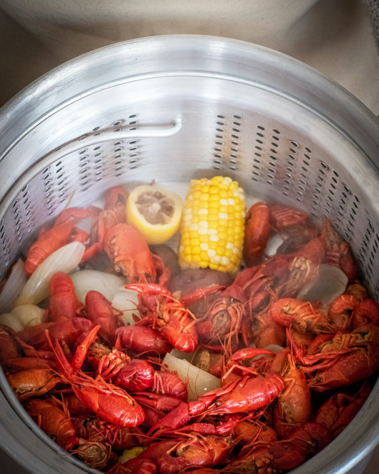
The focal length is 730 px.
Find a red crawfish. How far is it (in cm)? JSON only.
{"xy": [228, 400], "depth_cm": 50.3}
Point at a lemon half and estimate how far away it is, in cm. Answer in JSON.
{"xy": [154, 212], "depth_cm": 58.8}
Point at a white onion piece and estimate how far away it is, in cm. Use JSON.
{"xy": [47, 271], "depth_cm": 56.4}
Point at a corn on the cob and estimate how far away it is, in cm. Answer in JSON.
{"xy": [213, 225], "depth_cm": 57.3}
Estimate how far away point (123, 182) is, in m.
0.608
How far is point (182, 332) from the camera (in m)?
0.536
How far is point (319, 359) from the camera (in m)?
0.521
